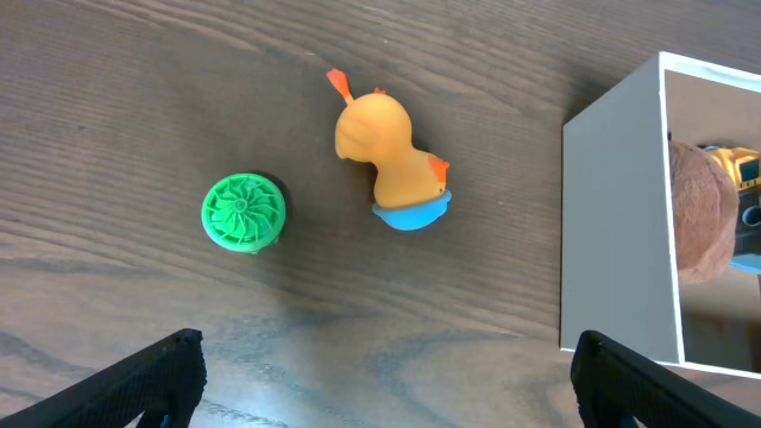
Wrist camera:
the green round toy at [244, 201] left/right of gripper:
left
fingertips → the orange duck toy at [373, 128] (m):
0.180
